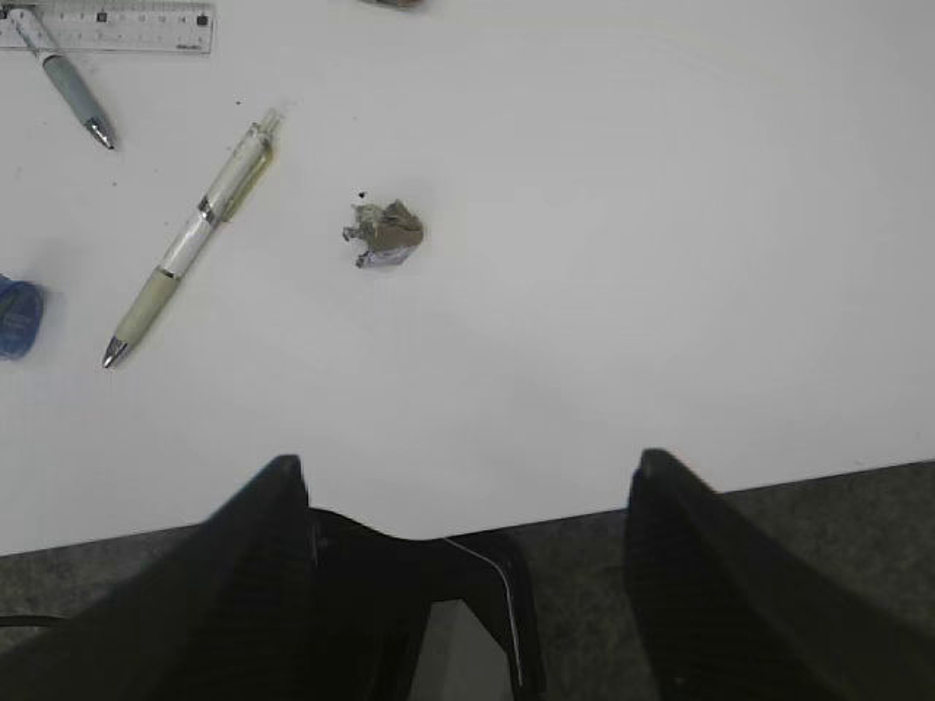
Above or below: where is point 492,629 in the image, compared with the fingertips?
Below

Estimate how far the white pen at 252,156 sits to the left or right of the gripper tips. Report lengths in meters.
Left 0.100 meters

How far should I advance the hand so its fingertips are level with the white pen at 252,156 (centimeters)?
26.3 centimeters

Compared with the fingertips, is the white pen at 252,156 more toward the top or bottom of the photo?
Top

